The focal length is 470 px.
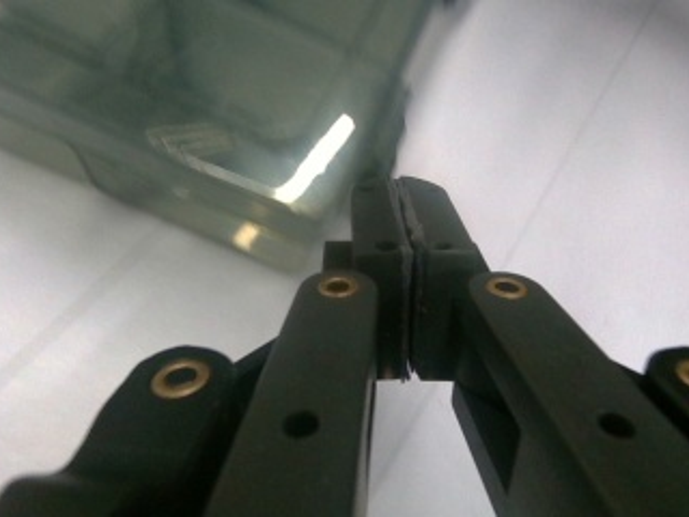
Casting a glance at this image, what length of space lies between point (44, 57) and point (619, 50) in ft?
0.788

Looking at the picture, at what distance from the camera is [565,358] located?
63 millimetres

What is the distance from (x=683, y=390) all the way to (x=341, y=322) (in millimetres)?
47

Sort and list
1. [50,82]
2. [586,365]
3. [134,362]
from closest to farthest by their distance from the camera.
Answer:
[586,365] < [134,362] < [50,82]

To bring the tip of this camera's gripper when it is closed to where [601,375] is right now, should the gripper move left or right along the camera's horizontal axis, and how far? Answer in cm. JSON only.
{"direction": "right", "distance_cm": 2.4}

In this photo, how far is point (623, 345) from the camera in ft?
0.514

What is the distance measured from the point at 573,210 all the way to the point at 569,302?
0.039 metres

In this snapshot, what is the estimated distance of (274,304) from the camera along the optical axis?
0.456 ft

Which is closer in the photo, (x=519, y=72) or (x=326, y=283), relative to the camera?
(x=326, y=283)

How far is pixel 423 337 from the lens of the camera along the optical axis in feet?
0.297

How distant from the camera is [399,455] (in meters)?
0.129

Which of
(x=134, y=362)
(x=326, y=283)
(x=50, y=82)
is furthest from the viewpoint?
(x=50, y=82)

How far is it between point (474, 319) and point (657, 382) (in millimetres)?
27

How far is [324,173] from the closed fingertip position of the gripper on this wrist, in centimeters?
5.9

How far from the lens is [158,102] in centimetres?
15.6

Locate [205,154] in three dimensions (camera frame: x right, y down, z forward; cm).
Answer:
(-4.5, -3.4, 15.2)

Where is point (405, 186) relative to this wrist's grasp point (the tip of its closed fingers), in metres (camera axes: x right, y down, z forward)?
(0.007, -0.014, 0.016)

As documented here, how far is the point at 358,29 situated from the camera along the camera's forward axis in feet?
0.613

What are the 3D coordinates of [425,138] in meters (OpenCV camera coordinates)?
(0.030, -0.045, 0.174)

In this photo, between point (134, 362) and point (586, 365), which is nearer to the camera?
point (586, 365)

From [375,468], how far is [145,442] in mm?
87

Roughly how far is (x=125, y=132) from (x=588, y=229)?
0.543 feet

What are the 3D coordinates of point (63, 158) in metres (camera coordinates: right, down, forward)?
(-0.084, -0.030, 0.143)

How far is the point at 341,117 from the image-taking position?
16.9cm

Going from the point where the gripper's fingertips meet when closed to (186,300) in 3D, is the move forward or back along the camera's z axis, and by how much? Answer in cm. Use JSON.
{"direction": "forward", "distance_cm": 2.7}

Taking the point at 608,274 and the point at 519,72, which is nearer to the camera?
the point at 608,274

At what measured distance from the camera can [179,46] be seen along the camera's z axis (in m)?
0.166
